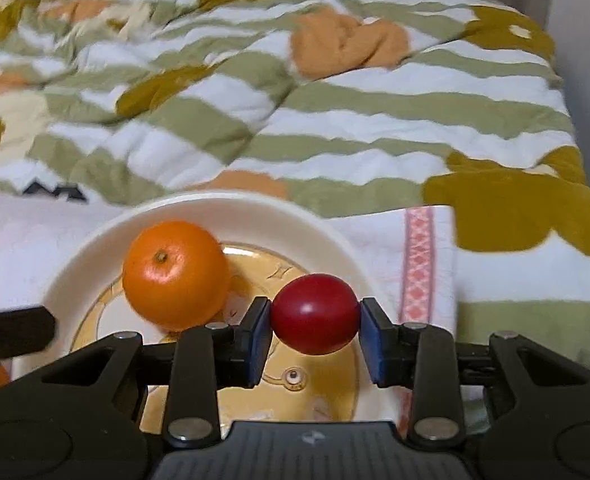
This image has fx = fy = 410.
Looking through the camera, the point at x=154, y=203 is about 9.4 inches away.
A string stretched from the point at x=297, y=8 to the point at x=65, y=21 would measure 23.7 inches.
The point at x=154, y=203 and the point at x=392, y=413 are 6.8 inches apart.
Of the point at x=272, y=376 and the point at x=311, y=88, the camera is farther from the point at x=311, y=88.
